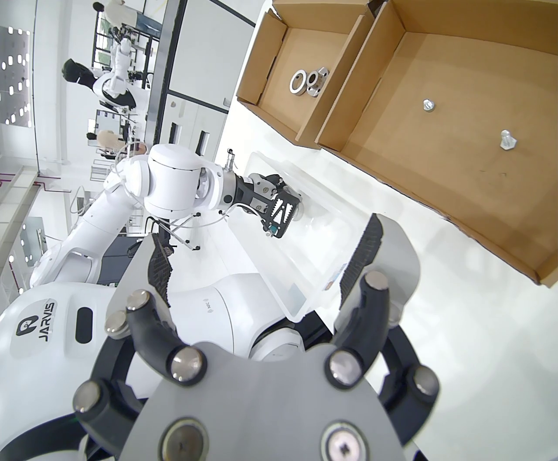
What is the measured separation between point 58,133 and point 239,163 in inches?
247.87

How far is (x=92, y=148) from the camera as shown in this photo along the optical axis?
5.008 metres

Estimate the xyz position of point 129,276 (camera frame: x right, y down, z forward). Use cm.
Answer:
(-5.9, 2.3, 8.9)

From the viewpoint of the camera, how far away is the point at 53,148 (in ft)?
15.221

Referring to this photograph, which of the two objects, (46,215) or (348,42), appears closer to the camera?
(348,42)

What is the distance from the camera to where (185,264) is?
12.288 feet

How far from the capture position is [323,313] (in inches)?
16.34

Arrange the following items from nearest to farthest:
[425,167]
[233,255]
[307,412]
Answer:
1. [307,412]
2. [425,167]
3. [233,255]

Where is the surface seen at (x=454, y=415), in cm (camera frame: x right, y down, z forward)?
(24.6, 24.8, 23.6)

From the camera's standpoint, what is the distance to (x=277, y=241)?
526 millimetres

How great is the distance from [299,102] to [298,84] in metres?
0.048

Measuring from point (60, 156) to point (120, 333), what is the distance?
7.003 m

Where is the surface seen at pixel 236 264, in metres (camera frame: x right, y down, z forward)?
(-0.353, 0.447, 2.349)

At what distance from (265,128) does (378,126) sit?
32.6cm

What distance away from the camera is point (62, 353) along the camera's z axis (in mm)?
283

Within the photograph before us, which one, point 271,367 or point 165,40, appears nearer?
point 271,367

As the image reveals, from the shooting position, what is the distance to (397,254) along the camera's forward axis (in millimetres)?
78

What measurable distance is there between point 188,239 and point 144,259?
3.817m

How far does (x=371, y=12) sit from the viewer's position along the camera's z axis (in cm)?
28.2

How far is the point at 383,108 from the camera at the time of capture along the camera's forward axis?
32.2 cm

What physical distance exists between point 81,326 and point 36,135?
662.6 centimetres

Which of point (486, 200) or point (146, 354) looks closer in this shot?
point (146, 354)

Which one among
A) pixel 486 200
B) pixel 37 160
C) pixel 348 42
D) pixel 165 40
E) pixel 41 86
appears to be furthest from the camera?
pixel 37 160
